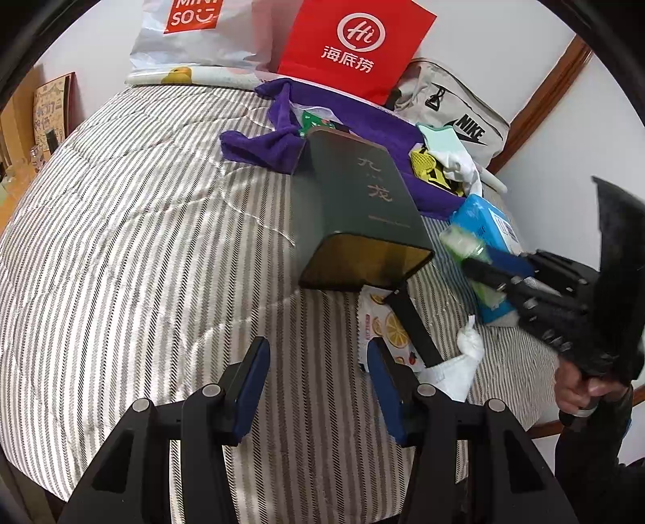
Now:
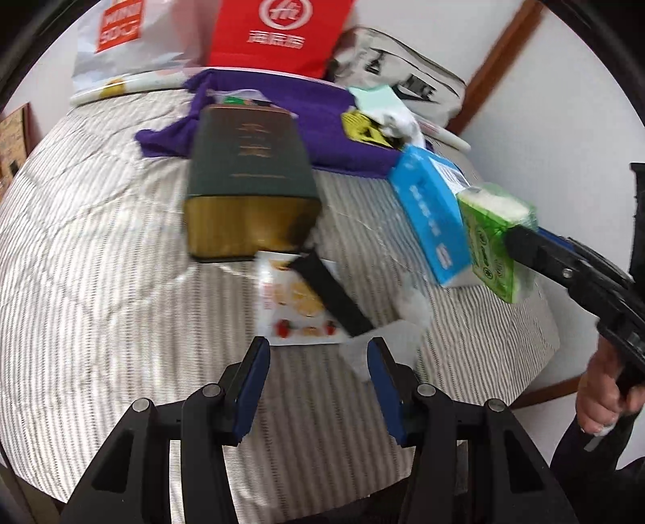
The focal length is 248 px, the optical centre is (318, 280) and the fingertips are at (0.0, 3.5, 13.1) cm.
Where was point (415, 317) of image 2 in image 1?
[469, 352]
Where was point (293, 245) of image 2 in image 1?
[388, 282]
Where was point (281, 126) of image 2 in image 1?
[387, 166]
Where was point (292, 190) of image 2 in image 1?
[415, 240]
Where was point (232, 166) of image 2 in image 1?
[365, 206]
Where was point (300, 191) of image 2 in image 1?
[421, 242]
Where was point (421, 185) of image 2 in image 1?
[480, 233]
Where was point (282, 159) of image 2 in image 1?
[401, 205]
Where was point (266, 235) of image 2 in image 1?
[377, 272]
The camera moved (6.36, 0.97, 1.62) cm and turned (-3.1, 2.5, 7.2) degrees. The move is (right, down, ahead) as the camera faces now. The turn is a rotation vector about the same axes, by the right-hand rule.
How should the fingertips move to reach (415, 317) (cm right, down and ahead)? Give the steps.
In image 1: (469, 352)
Lens distortion: too large to triangulate
Estimated depth: about 19.6 cm
Right of the camera: about 8.2 cm
Down from the camera: about 3.1 cm
Offset = (right, down, depth) - fingertips = (8.2, 3.1, 19.6) - (0.0, 3.5, 13.1) = (8.2, -0.4, 6.5) cm
Between the fingers? no
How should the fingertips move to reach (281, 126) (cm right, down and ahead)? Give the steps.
In image 1: (387, 166)
Lens distortion: too large to triangulate
Estimated depth: about 15.9 cm
Right of the camera: about -2.8 cm
Down from the camera: about -11.5 cm
Offset = (right, down, depth) - fingertips = (-2.8, -11.5, 15.9) - (0.0, 3.5, 13.1) = (-2.8, -15.0, 2.8) cm
Between the fingers? no
